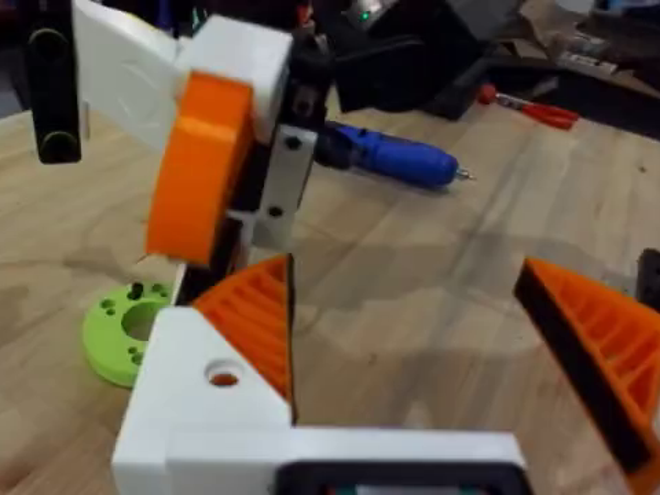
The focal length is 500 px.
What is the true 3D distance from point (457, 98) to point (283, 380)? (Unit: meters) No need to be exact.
approximately 0.76m
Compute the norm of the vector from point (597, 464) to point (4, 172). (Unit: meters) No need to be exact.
approximately 0.55m
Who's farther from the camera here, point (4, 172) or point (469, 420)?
point (4, 172)
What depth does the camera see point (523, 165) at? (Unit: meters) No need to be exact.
approximately 0.74m
